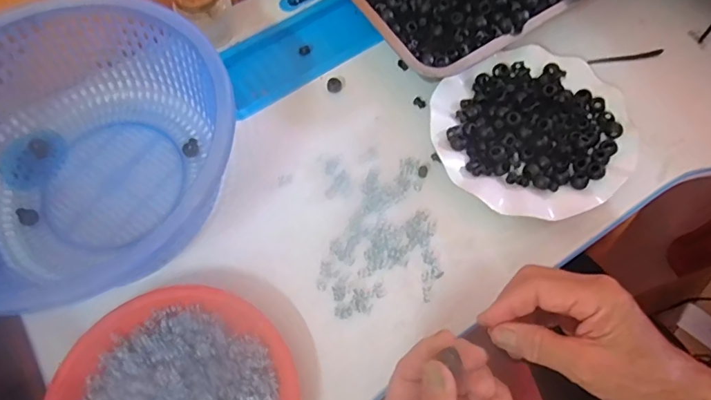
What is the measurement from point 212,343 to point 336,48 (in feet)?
1.12

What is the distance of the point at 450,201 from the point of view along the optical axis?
0.45 m

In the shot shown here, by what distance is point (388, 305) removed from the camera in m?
0.42

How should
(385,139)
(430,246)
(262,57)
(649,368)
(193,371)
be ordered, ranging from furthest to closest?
(262,57)
(385,139)
(430,246)
(193,371)
(649,368)

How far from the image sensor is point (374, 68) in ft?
1.71

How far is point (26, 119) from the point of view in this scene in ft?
1.60

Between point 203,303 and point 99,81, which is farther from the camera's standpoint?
point 99,81

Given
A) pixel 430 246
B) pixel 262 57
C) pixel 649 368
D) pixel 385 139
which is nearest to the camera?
pixel 649 368

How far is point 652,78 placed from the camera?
49.6 centimetres

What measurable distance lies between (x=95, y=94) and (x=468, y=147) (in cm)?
38.9

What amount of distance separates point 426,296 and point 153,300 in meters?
0.23

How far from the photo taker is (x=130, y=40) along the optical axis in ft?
1.53

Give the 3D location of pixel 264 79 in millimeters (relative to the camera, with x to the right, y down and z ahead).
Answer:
(-100, -134, 540)

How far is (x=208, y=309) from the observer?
0.41 metres

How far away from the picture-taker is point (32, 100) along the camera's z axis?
0.49 m

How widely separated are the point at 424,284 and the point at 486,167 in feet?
0.41

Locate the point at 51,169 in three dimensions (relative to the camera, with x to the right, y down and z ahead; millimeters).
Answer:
(-305, -31, 490)

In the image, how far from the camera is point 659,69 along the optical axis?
500 mm

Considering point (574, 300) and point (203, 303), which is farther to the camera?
point (203, 303)

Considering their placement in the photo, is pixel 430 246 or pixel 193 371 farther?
pixel 430 246

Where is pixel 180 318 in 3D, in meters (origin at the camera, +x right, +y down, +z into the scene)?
(-0.144, 0.098, 0.403)

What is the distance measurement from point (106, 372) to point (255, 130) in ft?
0.82

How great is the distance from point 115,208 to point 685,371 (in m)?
0.47
